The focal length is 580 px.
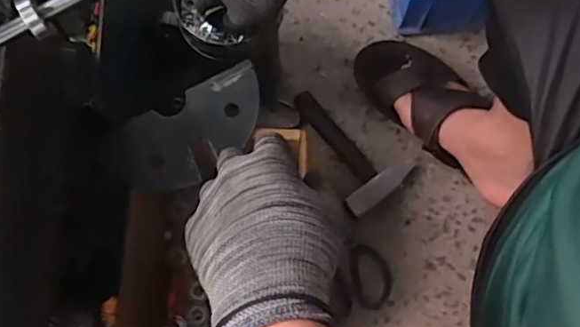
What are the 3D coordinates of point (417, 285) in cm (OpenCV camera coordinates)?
(17.6, 16.8, 79.8)

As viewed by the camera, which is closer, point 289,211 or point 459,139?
point 289,211

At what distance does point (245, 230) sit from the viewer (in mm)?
334

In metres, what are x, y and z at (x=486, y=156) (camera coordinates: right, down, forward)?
(0.249, -0.008, 0.738)

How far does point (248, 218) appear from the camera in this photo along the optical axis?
33.9 cm

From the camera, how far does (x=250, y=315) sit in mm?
295

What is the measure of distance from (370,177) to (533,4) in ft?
1.262

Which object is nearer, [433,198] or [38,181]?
[38,181]

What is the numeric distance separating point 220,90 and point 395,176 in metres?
0.290

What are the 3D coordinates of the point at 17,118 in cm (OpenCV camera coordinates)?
(-21.9, -3.6, 46.4)

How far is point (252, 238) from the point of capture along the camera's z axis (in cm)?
32.9

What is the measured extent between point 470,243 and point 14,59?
24.31 inches

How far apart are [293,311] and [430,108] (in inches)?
21.44

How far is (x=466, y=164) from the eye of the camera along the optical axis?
782 millimetres

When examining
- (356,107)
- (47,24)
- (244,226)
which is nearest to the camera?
(244,226)

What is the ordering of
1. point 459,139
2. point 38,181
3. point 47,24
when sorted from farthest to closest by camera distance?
point 459,139, point 38,181, point 47,24

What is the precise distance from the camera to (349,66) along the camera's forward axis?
87.0cm

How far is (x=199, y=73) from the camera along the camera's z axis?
0.837 m

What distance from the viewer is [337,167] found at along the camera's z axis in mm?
834

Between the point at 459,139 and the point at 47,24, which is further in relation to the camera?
the point at 459,139

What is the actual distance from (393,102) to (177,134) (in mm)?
334

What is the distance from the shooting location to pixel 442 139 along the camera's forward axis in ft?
2.581

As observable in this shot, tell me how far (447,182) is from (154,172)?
0.429 meters
